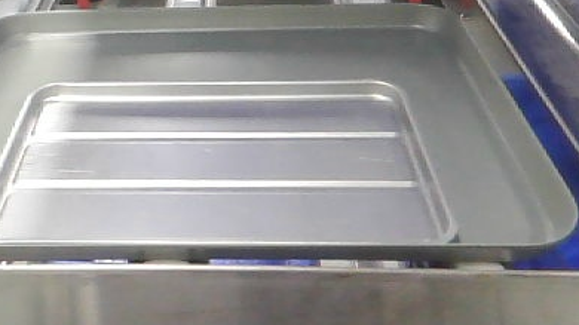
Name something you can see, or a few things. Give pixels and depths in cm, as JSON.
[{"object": "silver metal tray", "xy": [106, 132], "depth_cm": 43.9}]
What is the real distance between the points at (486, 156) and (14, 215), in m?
0.264
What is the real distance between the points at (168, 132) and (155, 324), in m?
0.130
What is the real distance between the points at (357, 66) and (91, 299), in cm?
26.0
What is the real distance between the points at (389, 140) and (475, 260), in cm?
9.7
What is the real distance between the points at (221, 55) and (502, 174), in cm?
20.6
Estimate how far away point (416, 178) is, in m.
0.395
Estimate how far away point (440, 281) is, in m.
0.320
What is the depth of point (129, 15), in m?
0.552
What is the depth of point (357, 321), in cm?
33.5
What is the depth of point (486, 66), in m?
0.472
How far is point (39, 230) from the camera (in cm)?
36.8
